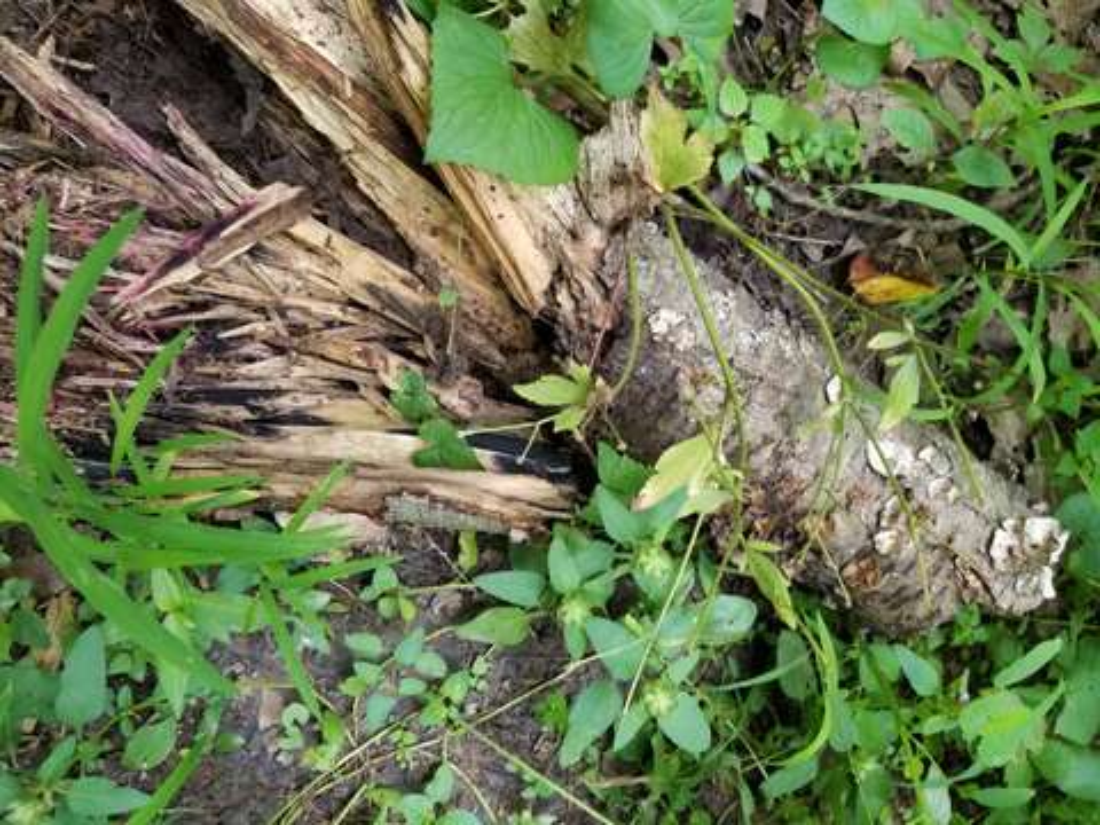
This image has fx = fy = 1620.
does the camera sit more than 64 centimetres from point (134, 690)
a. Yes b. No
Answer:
a
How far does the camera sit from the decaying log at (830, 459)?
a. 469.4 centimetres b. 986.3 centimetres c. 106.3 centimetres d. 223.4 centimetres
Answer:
c
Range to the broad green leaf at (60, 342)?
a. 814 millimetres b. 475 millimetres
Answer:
a
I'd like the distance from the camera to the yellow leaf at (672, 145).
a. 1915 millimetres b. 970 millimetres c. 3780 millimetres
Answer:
b
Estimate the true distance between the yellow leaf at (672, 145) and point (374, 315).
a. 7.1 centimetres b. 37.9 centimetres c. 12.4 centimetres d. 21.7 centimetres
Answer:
d
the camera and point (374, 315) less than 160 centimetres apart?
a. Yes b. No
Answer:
a
